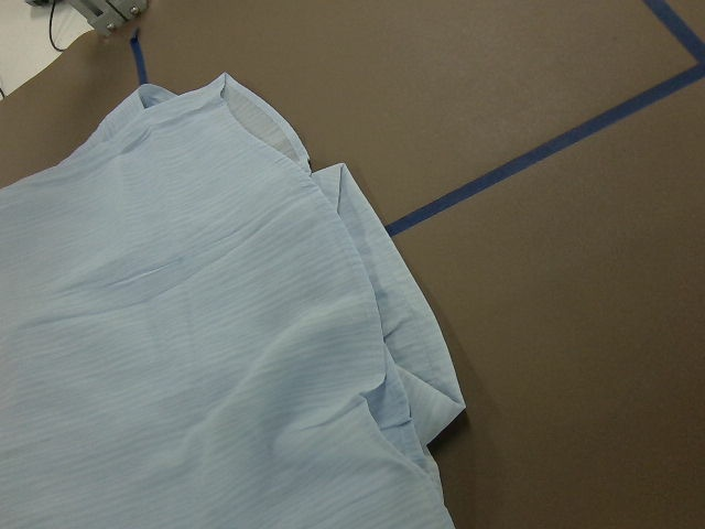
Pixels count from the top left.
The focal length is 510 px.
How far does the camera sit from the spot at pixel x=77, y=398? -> 0.411 m
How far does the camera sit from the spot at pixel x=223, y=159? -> 0.444 m
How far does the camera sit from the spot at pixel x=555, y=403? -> 0.286 m
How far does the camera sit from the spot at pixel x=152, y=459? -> 0.368 m
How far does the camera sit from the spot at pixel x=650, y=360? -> 0.275 m
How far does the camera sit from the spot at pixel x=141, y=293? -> 0.426 m
